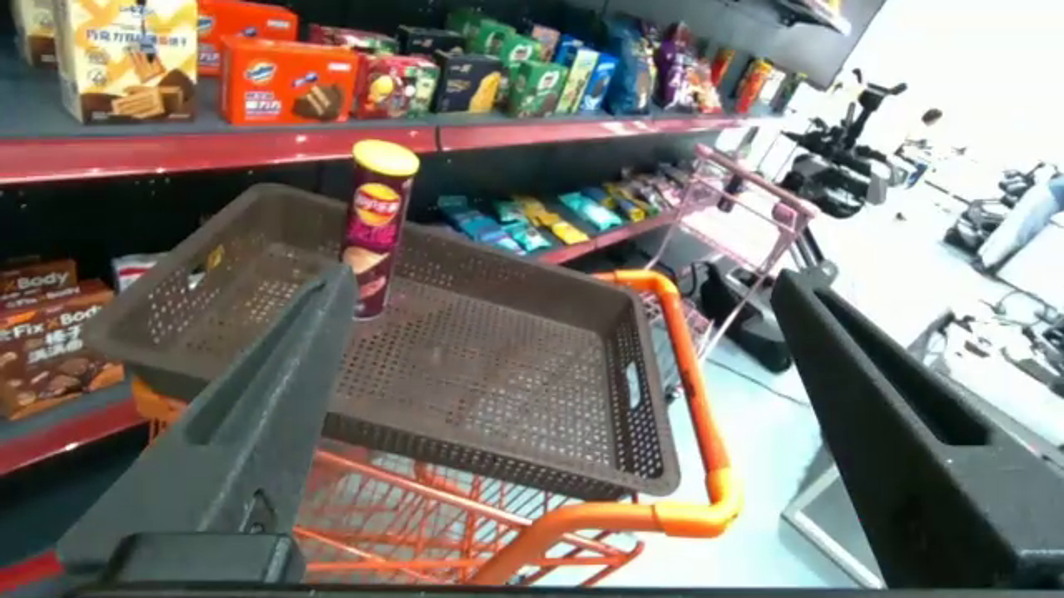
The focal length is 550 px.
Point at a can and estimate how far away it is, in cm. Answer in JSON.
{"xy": [386, 163], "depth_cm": 55.6}
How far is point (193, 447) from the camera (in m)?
0.072
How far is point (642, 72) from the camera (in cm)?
127.2
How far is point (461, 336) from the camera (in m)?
0.678
